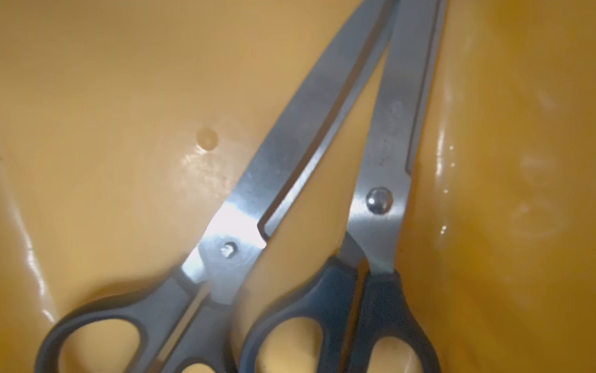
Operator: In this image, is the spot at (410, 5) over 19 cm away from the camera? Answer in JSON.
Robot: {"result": false}
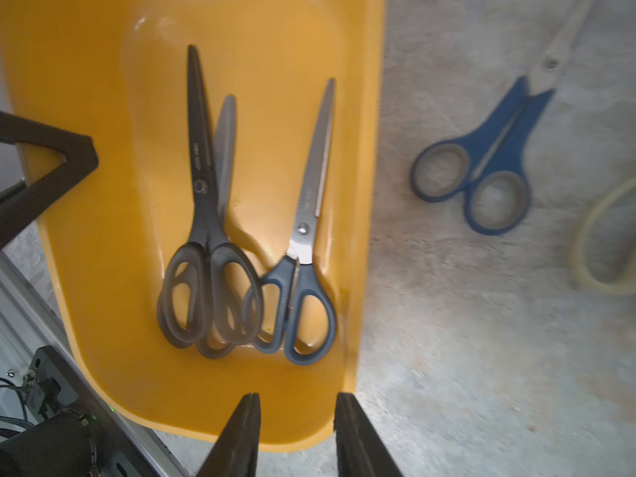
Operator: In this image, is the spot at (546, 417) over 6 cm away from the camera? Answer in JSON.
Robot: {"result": true}
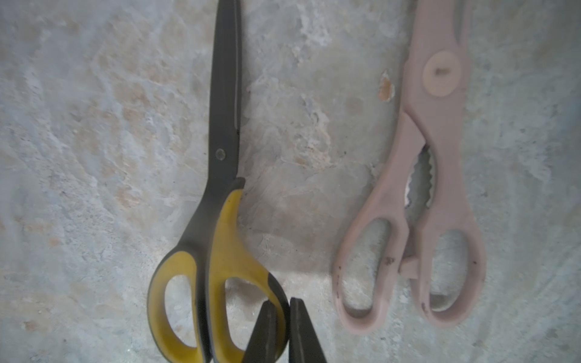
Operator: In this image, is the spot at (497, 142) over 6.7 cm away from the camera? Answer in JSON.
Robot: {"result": true}
